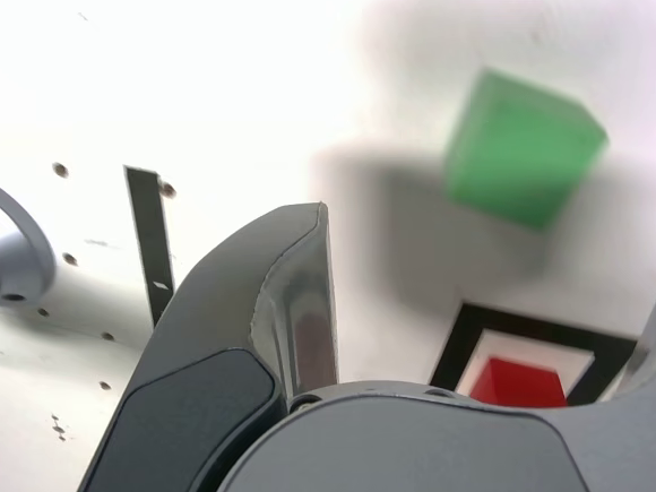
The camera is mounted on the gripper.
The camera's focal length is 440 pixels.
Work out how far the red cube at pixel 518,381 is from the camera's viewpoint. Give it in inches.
About 9.7 inches.

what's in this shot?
Grey gripper fingers over a white surface with small holes, with a blurry green block, a red block inside a black outline and a black strip.

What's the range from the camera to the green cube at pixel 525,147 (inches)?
About 5.9 inches.

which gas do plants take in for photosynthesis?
Carbon dioxide

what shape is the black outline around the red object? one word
Square

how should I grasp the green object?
By two opposite flat sides

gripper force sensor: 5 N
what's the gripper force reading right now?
5 N

